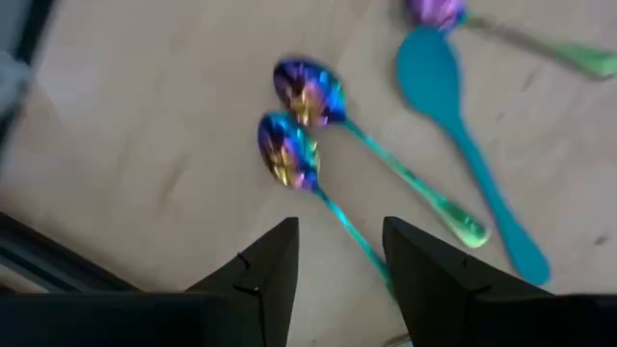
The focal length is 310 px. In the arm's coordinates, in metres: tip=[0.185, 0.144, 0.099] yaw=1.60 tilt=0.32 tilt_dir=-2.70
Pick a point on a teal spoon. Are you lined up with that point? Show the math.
Teal spoon: pixel (453, 106)
Spot straight below the gripper: (346, 194)
Gap right in the picture ~ 0.065 m
Gap up in the picture ~ 0.056 m
Picture right, in the arm's axes = (cos(yaw), sin(yaw)) = (cos(1.60), sin(1.60)) = (-0.029, 1.000)
Picture up, in the arm's axes = (-sin(yaw), cos(yaw)) = (-1.000, -0.029)
Move = gap right * picture right + gap up * picture up = 0.065 * (-0.029, 1.000) + 0.056 * (-1.000, -0.029) = (-0.058, 0.063) m
Target = tip + move = (0.185, 0.144) + (-0.058, 0.063) = (0.127, 0.207) m
Distance to move = sqrt((-0.058)**2 + 0.063**2) = 0.086 m
Lined up (within 0.02 m)? 0.086 >= 0.02, so no
